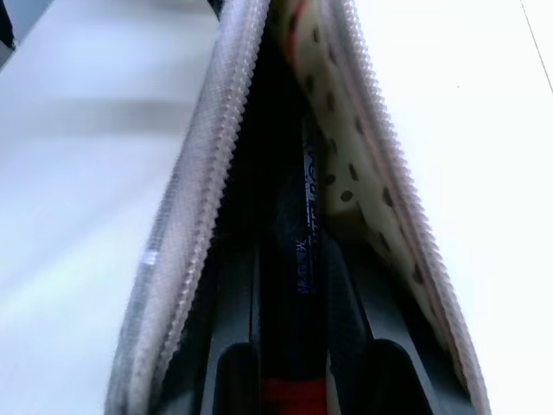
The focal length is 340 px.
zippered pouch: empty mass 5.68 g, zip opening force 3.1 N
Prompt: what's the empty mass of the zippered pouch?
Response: The pouch's empty mass is 5.68 g.

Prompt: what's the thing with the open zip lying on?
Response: A white surface

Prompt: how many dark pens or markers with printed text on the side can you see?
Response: One

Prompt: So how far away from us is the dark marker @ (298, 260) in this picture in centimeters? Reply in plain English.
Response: Looking through the camera, the dark marker @ (298, 260) is about 8.0 cm away.

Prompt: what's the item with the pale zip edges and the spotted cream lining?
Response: It's an open zippered pouch, like a pencil case.

